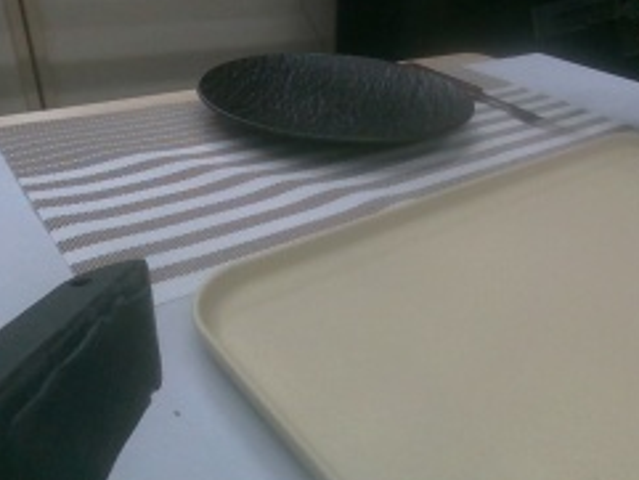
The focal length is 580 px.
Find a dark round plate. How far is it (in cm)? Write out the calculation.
Location: (319, 96)
Edges: (197, 87), (472, 108)
Span in the image = √((472 - 197)² + (108 - 87)²) = 276 px
Actual span ≈ 20.5 cm
Depth = focal length × actual span / span in the image = 580 × 20.5 / 276 = 43.1 cm
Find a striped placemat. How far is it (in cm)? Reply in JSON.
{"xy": [160, 184], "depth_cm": 33.5}
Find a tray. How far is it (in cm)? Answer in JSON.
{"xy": [457, 343], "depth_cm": 23.2}
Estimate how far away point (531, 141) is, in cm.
44.4
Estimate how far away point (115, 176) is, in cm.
33.9
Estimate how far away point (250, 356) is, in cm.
21.6
